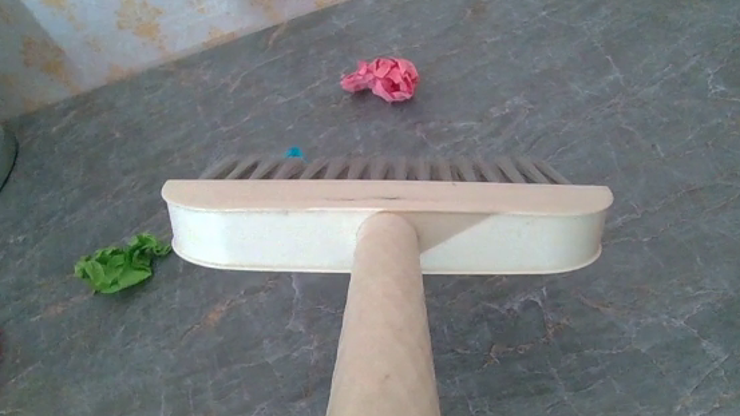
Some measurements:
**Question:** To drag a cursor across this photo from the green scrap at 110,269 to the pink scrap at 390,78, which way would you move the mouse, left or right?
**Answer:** right

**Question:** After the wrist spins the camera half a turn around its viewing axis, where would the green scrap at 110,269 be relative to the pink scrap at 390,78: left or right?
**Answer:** right

